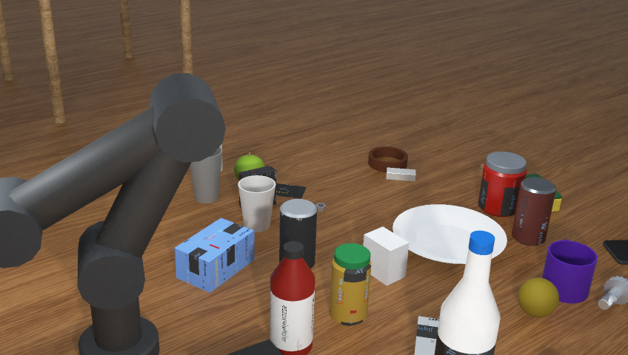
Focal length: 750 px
<question>Determine whether the bottle @ (292, 302) is positioned at a distance of less than 2m from the camera. (Y/N)</question>
<answer>Y</answer>
<question>What's the depth to the block @ (386, 255)?</question>
<answer>1.31m</answer>
<question>The bolt @ (614, 292) is how far from the camera?</question>
<answer>1.28m</answer>
<question>Is the can @ (533, 211) less than 2m from the camera? (Y/N)</question>
<answer>Y</answer>
<question>How far does the camera sit from the point at (414, 157)?</question>
<answer>1.81m</answer>
<question>Depth estimate for the point at (191, 170), please.</question>
<answer>1.54m</answer>
<question>Using depth, how far is the bolt @ (614, 292) from the point at (149, 349)?</question>
<answer>0.78m</answer>
